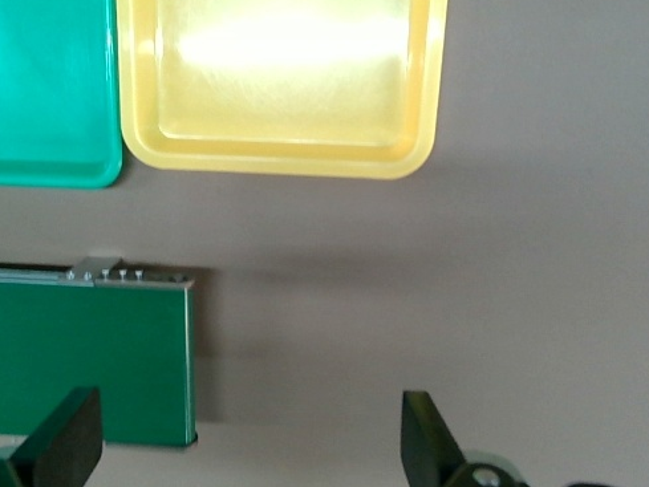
Operator: Camera distance of the yellow tray at (280, 27)?
1) 8.2 inches 2) 34.3 inches 3) 16.7 inches 4) 70.1 inches
Robot: 3)
Operator: Estimate the camera's range to the spot at (523, 163).
1) 18.1 inches 2) 38.4 inches 3) 81.4 inches
Robot: 1)
Operator: From the camera, how far is the spot at (624, 348)?
1) 20.0 inches 2) 43.8 inches
Robot: 1)
Operator: Find the distance between the spot at (433, 161) and the camera.
1) 30.5 inches 2) 18.1 inches
Robot: 2)
Operator: how far away is the spot at (35, 374) from the camera in this shot
1) 48.8 inches 2) 29.1 inches 3) 17.3 inches
Robot: 3)
